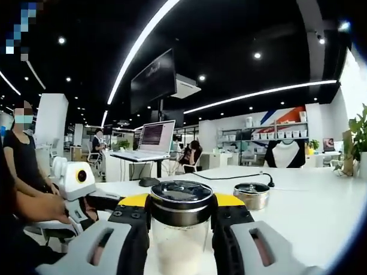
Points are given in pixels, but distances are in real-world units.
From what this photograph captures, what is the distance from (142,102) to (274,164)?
1.30m

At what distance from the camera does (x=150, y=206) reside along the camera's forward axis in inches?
3.61

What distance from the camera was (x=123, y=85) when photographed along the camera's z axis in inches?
142.16

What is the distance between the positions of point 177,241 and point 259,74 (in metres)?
3.89

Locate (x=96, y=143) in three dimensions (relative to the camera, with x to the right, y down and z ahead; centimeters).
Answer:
(-237.0, 15.4, 287.2)

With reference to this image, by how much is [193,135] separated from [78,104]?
226.88 inches

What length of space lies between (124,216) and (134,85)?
1184 mm

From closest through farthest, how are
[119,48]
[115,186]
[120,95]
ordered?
[115,186] < [119,48] < [120,95]

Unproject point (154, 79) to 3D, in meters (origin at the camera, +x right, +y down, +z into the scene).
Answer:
(-0.201, -0.408, 0.811)

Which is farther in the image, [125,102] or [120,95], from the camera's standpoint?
[125,102]

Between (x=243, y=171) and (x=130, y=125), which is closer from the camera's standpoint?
(x=243, y=171)

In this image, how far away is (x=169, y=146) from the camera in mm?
793

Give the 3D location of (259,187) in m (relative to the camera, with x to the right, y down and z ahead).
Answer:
(0.104, 0.067, 0.138)

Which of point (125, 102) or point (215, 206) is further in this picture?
point (125, 102)

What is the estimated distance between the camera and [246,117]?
497.2 centimetres

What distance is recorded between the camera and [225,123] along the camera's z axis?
5433 millimetres

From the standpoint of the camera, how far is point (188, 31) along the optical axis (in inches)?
69.89

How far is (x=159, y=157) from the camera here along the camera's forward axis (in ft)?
2.38

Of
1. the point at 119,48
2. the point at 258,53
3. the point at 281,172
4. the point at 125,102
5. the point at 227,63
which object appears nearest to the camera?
the point at 281,172

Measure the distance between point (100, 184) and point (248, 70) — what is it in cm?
368.8

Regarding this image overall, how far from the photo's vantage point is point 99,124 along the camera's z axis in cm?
538.3

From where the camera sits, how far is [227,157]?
361.0 centimetres

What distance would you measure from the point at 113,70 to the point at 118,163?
2.57 m
